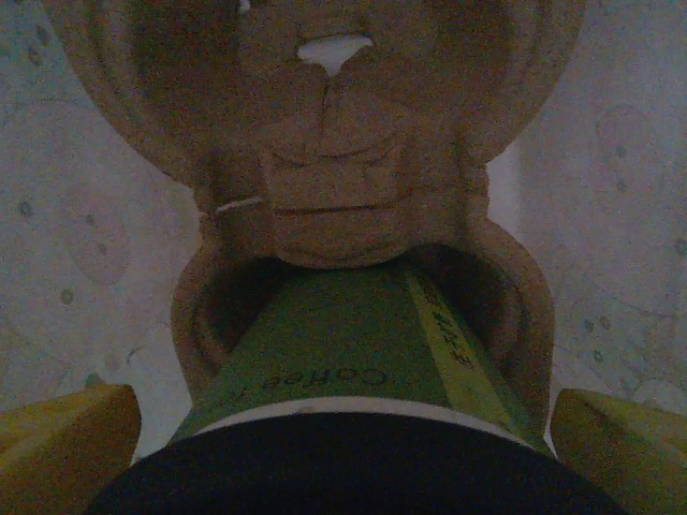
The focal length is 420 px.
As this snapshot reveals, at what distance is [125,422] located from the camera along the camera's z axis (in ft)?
0.295

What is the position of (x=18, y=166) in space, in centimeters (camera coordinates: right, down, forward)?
(-11.6, -3.3, 15.0)

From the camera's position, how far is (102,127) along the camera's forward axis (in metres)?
0.143

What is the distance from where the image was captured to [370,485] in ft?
0.161

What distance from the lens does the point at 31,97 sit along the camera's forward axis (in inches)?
5.45

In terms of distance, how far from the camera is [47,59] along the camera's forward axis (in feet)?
0.436

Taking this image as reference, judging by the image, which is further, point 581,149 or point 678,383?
point 678,383

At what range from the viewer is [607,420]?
0.254 feet

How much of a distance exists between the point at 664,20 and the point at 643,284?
0.098 m

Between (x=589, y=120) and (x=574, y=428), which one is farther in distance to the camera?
(x=589, y=120)

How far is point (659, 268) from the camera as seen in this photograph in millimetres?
167

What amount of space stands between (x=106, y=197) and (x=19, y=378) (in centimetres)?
11.4

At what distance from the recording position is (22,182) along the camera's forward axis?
15.3cm

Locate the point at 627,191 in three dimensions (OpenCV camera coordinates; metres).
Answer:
(0.104, -0.024, 0.152)

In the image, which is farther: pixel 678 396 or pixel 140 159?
pixel 678 396

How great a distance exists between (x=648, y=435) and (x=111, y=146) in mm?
167

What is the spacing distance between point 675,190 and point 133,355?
23.1 centimetres

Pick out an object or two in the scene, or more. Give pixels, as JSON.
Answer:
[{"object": "takeout coffee", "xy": [333, 365]}]
